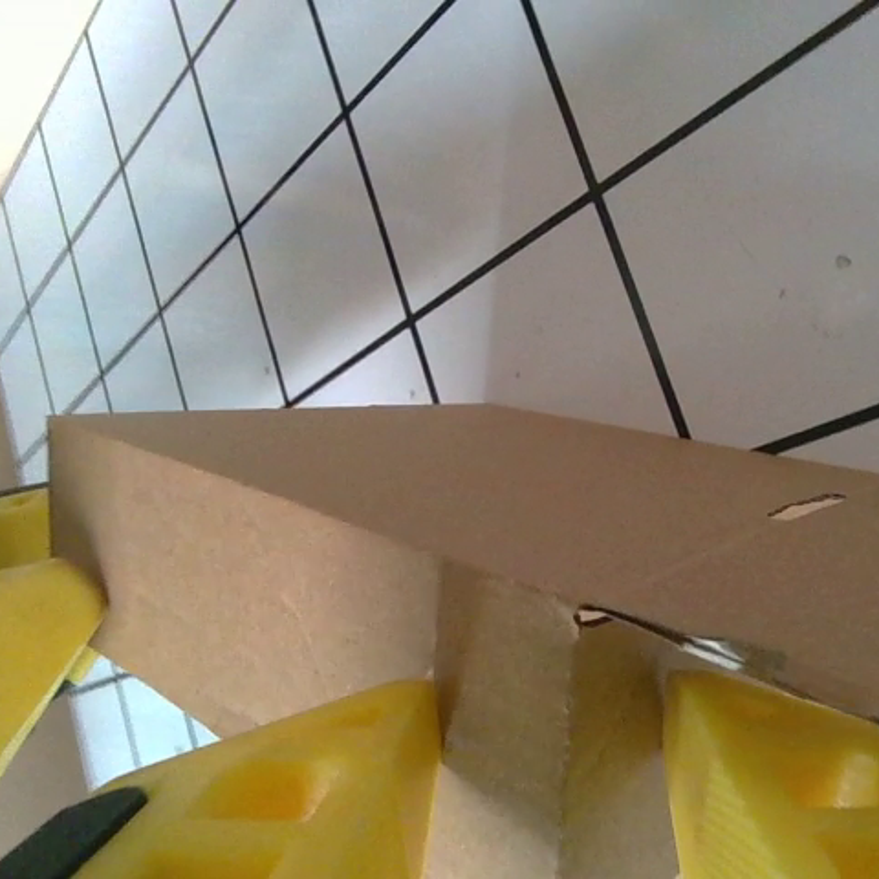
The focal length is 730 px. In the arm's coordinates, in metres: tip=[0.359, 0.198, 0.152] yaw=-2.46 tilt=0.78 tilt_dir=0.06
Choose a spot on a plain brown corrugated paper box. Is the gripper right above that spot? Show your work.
Plain brown corrugated paper box: at (290, 559)
Spot straight below the gripper: (548, 714)
Gap right in the picture ≈ -0.043 m
Gap up in the picture ≈ 0.017 m
Picture right, in the arm's axes = (cos(yaw), sin(yaw)) = (cos(-2.46), sin(-2.46)) = (-0.777, -0.630)
Picture up, in the arm's axes = (-sin(yaw), cos(yaw)) = (0.630, -0.777)
Move = gap right * picture right + gap up * picture up = -0.043 * (-0.777, -0.630) + 0.017 * (0.630, -0.777) = (0.044, 0.014) m
Goal = tip + move = (0.359, 0.198) + (0.044, 0.014) = (0.403, 0.212) m
Distance to move = sqrt(0.044^2 + 0.014^2) = 0.046 m
Lined up (within 0.02 m)? 0.046 >= 0.02, so no
